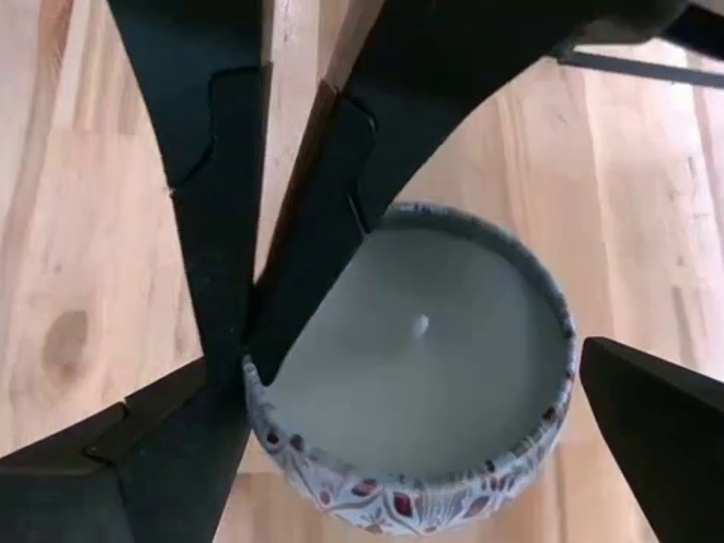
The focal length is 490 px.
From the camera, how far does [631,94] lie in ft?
1.08

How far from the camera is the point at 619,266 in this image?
29.0 cm

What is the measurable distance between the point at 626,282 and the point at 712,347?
6.7cm

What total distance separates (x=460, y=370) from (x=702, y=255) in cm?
29.2

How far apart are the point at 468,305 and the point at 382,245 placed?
0.071 feet

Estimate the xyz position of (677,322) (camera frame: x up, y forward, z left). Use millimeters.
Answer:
(-31, 287, -192)

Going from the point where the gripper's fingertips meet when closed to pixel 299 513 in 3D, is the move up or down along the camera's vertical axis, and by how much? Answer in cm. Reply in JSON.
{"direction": "down", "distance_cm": 9.3}

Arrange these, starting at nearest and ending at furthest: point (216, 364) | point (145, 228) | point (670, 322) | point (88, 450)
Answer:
point (88, 450), point (216, 364), point (145, 228), point (670, 322)

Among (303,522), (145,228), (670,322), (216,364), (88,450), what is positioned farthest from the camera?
(670,322)

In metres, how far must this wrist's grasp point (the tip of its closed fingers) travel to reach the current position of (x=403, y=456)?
0.03

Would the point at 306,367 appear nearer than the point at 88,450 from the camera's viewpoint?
No

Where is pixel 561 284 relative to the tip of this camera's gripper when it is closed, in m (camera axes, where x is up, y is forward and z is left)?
(0.011, 0.172, -0.101)

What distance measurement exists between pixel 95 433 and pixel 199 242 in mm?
28

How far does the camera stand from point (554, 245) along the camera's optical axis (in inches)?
11.27

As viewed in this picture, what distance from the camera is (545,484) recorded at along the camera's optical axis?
249mm

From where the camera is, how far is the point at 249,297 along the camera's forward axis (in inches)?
3.03

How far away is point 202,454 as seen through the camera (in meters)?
0.08

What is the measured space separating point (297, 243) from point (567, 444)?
0.789ft

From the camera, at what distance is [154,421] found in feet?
0.23

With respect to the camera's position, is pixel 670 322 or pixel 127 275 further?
pixel 670 322

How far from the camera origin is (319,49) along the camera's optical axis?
29.4cm

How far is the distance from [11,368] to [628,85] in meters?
0.40

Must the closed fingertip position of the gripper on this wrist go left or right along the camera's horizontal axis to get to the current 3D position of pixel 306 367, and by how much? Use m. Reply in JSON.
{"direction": "left", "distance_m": 0.026}

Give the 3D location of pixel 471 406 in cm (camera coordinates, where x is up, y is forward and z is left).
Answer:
(-2.4, 8.8, -2.0)

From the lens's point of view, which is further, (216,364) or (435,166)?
(435,166)

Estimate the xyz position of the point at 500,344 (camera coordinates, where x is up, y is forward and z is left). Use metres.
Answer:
(-0.014, 0.095, -0.027)

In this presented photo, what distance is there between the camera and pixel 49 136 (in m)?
0.25
